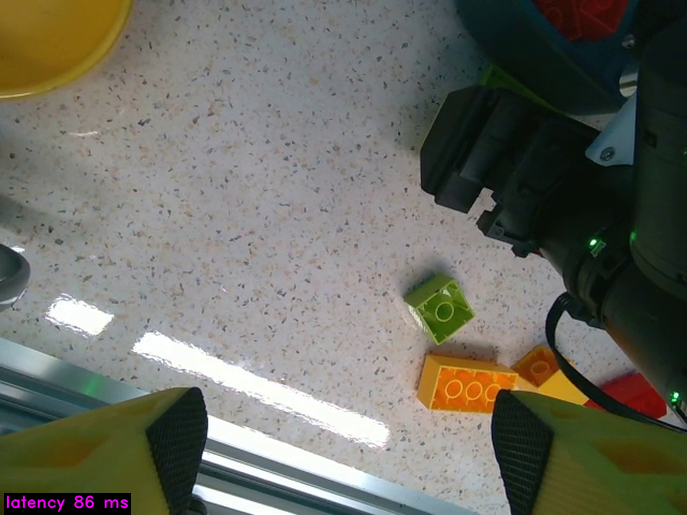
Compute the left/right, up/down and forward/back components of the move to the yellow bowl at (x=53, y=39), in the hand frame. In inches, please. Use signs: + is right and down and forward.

[-5.6, -3.0, +6.1]

